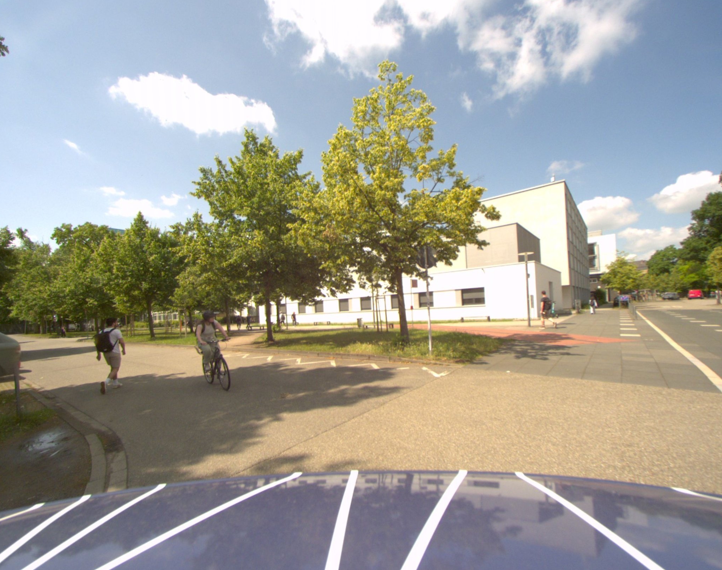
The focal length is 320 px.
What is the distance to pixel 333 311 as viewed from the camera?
3817 centimetres

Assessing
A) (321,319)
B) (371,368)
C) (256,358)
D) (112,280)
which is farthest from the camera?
(321,319)

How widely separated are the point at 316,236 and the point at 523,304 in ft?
70.6

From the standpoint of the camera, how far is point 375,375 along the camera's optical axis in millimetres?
7577

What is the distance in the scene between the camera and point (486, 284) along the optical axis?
27150 millimetres

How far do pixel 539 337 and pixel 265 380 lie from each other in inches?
436

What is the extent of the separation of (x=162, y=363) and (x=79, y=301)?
26.4 metres

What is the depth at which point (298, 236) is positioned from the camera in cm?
879

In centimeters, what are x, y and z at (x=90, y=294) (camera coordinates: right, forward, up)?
(-2537, 2961, -95)

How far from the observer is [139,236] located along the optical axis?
2214 centimetres

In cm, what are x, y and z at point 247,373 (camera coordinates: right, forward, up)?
(-321, 888, -251)

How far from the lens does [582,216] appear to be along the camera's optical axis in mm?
58533

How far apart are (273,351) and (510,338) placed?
9.66 metres

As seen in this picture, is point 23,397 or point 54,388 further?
point 54,388

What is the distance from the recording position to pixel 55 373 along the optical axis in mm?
11088

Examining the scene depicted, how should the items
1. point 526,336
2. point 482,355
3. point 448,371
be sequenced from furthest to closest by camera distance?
point 526,336 > point 482,355 > point 448,371

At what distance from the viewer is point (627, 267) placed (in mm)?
36308

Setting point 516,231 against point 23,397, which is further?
point 516,231

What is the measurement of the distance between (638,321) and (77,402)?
26235 mm

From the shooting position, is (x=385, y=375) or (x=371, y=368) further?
(x=371, y=368)

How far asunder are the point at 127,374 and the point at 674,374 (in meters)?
14.4

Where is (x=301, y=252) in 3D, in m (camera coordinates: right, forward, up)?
(-2.31, 12.57, 1.22)

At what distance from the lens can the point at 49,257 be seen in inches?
1656
